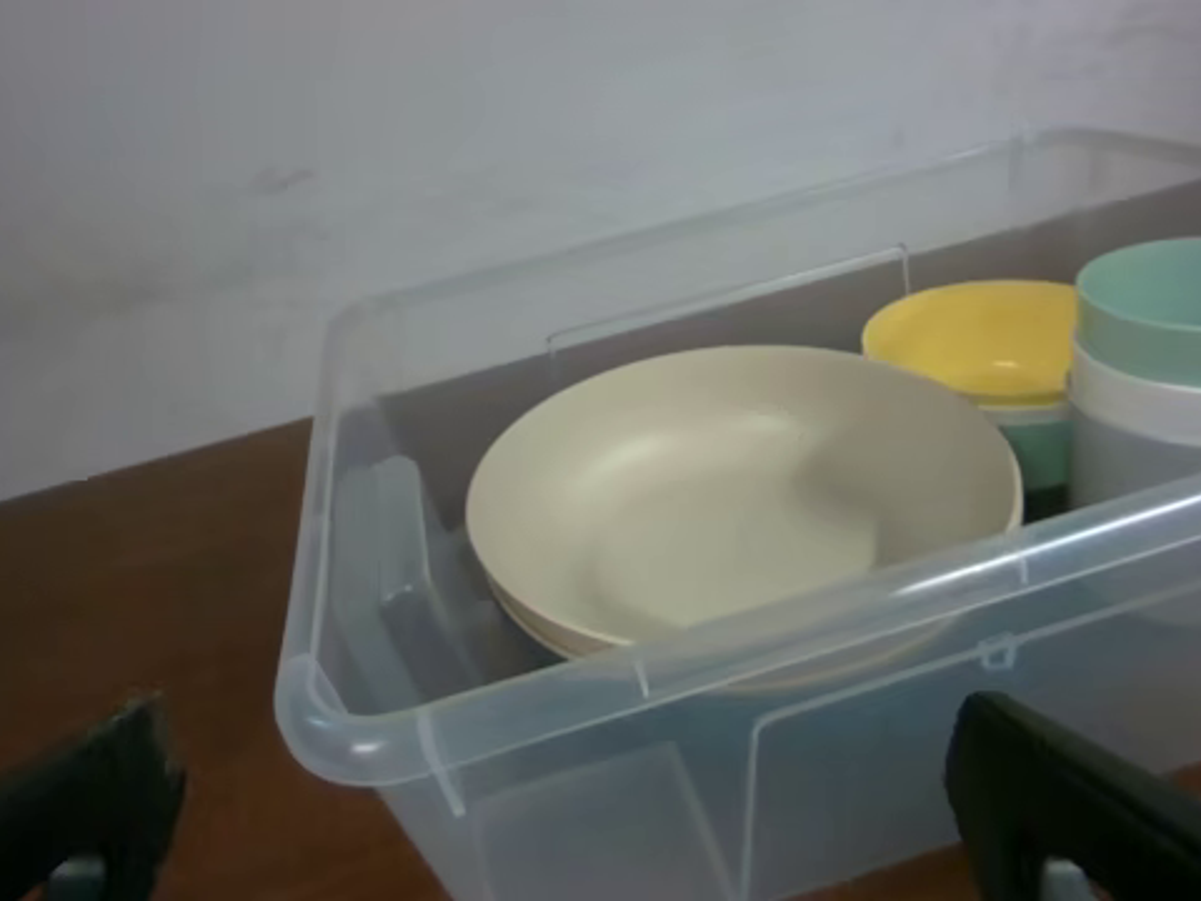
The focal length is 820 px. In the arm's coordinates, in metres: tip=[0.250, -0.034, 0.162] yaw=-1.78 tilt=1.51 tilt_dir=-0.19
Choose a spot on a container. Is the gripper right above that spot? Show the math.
Container: at (594, 777)
Where the gripper would land: below the picture
Offset right in the picture ≈ -0.008 m
Offset up in the picture ≈ 0.051 m
Picture right, in the arm's axes = (cos(yaw), sin(yaw)) = (cos(-1.78), sin(-1.78)) = (-0.208, -0.978)
Picture up, in the arm's axes = (-sin(yaw), cos(yaw)) = (0.978, -0.208)
Move = offset right × picture right + offset up × picture up = -0.008 × (-0.208, -0.978) + 0.051 × (0.978, -0.208) = (0.052, -0.003) m
New position = tip + move = (0.250, -0.034) + (0.052, -0.003) = (0.302, -0.037) m
Length of the move = √(0.052² + (-0.003)²) = 0.052 m
Lined up (within 0.02 m)? 0.052 ≥ 0.02, so no
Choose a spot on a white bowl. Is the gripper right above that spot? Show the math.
White bowl: at (731, 474)
Where the gripper would land: below the picture
Offset right in the picture ≈ 0.051 m
Offset up in the picture ≈ 0.262 m
Picture right, in the arm's axes = (cos(yaw), sin(yaw)) = (cos(-1.78), sin(-1.78)) = (-0.208, -0.978)
Picture up, in the arm's axes = (-sin(yaw), cos(yaw)) = (0.978, -0.208)
Move = offset right × picture right + offset up × picture up = 0.051 × (-0.208, -0.978) + 0.262 × (0.978, -0.208) = (0.246, -0.104) m
New position = tip + move = (0.250, -0.034) + (0.246, -0.104) = (0.496, -0.138) m
Length of the move = √(0.246² + (-0.104)²) = 0.267 m
Lined up (within 0.02 m)? 0.267 ≥ 0.02, so no
